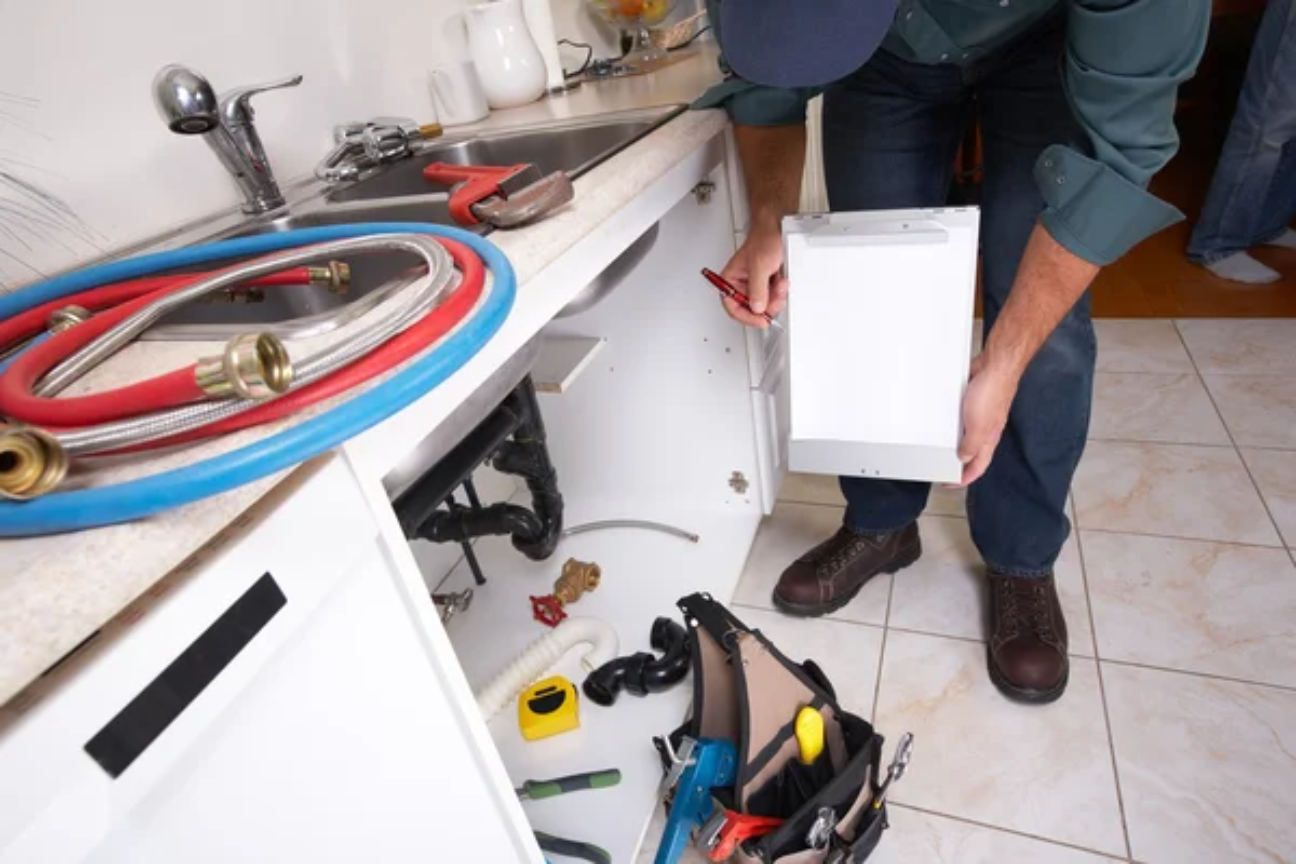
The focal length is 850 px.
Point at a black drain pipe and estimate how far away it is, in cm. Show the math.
Position in the image: (504, 461)
Edges: (422, 538), (545, 437)
Apparent size = sqrt((545 - 422)^2 + (538 - 437)^2) = 159 px
True size: about 21.3 cm
Depth = focal length * true size / apparent size = 850 * 21.3 / 159 = 113.9 cm
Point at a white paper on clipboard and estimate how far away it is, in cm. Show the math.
Position in the image: (880, 340)
Edges: (871, 476), (888, 210)
Apparent size = sqrt((888 - 871)^2 + (476 - 210)^2) = 267 px
True size: about 30.2 cm
Depth = focal length * true size / apparent size = 850 * 30.2 / 267 = 96.1 cm
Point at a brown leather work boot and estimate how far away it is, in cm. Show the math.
Position in the image: (843, 569)
Edges: (774, 601), (916, 534)
Apparent size = sqrt((916 - 774)^2 + (601 - 534)^2) = 157 px
True size: about 23.9 cm
Depth = focal length * true size / apparent size = 850 * 23.9 / 157 = 129.4 cm
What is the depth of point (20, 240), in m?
0.816
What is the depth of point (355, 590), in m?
0.551
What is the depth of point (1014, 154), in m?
0.963
